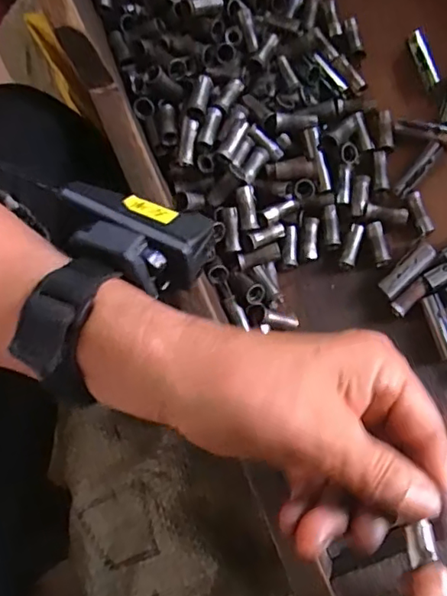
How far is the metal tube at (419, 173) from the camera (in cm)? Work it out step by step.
Edge pixels: (440, 143), (396, 196)
Actual size ≈ 4.0 cm
Size in pixels = √((440 - 396)² + (196 - 143)²) = 69 px
Focal length ≈ 560 px
Distance from the camera = focal length · actual size / size in pixels = 560 · 4.0 / 69 = 32.5 cm
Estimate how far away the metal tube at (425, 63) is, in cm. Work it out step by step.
Edge pixels: (412, 32), (435, 87)
Actual size ≈ 3.6 cm
Size in pixels = √((435 - 412)² + (87 - 32)²) = 60 px
Distance from the camera = focal length · actual size / size in pixels = 560 · 3.6 / 60 = 33.6 cm
